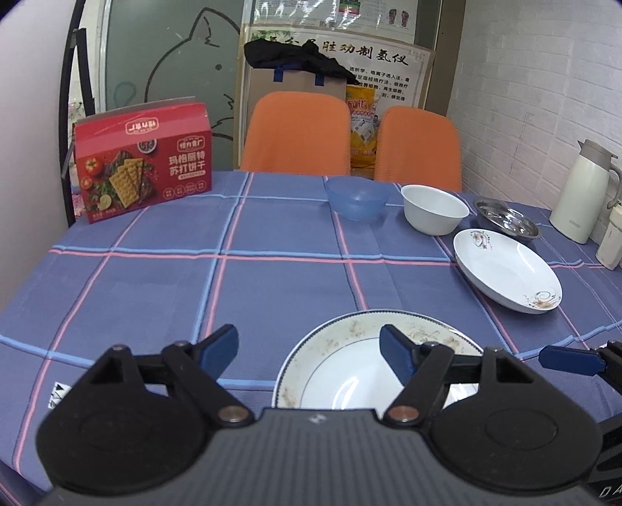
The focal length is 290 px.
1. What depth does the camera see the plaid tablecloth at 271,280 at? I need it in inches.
Around 12 inches.
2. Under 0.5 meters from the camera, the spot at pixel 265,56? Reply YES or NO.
NO.
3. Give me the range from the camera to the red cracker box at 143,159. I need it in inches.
Around 14 inches.
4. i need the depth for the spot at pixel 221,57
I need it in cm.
Around 112 centimeters.
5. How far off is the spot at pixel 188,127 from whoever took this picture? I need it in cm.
Around 39 centimeters.
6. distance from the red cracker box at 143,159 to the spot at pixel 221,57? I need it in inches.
Around 45 inches.
